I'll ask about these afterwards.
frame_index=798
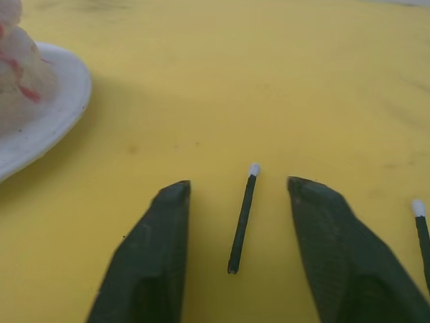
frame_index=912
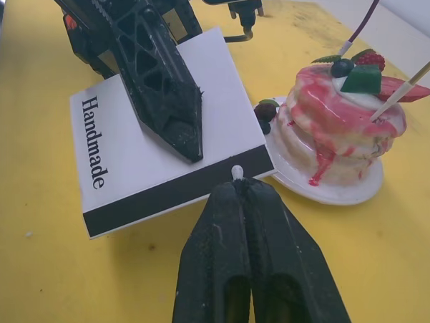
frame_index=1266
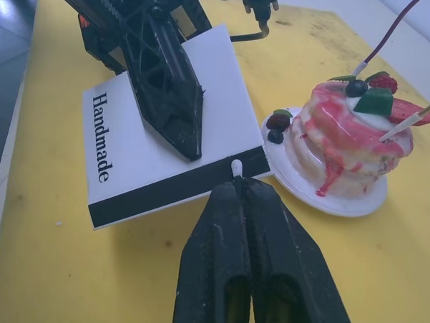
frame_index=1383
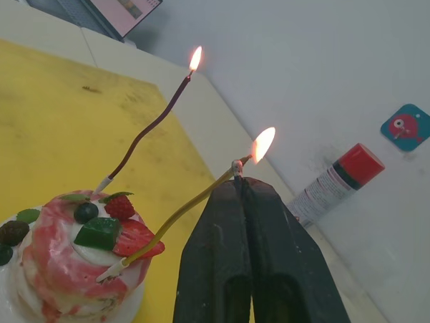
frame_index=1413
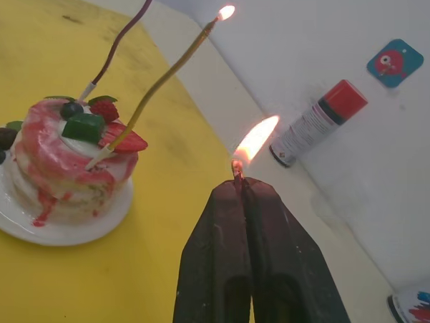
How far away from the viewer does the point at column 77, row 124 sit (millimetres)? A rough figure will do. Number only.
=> 178
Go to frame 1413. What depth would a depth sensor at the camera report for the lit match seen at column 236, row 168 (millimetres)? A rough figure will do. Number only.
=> 114
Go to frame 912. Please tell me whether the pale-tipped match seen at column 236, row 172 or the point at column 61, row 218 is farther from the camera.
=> point at column 61, row 218
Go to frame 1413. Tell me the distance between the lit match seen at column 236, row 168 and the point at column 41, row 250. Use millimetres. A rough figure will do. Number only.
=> 171
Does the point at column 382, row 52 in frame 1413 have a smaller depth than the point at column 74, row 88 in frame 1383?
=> Nope.
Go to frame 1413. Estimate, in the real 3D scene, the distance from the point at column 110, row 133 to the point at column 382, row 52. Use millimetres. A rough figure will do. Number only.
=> 552
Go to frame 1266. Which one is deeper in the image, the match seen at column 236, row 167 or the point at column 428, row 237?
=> point at column 428, row 237
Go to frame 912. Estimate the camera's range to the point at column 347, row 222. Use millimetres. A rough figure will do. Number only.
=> 208
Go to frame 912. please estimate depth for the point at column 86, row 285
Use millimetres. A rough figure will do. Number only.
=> 143
